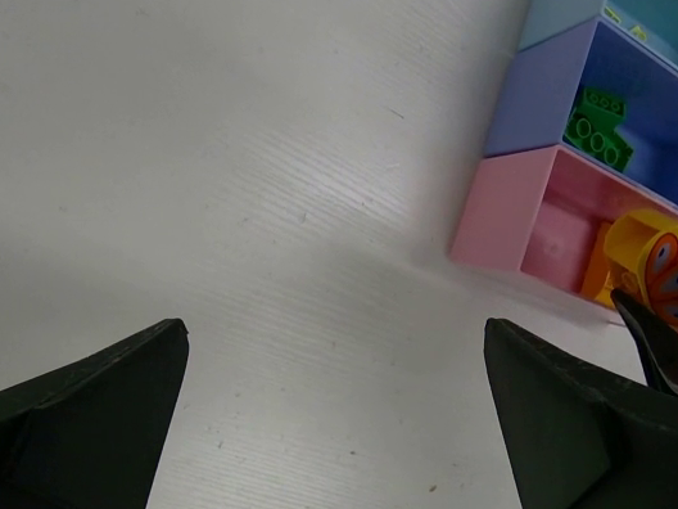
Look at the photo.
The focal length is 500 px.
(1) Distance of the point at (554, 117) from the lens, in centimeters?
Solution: The depth is 27.7 centimeters.
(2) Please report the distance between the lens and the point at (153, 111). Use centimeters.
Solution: Estimated at 26.7 centimeters.
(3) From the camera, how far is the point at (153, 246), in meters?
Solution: 0.270 meters or so.
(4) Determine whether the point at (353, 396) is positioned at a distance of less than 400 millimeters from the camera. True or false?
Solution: true
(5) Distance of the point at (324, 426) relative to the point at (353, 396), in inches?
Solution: The distance is about 1.0 inches.
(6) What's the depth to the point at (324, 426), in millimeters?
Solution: About 311 millimeters from the camera.
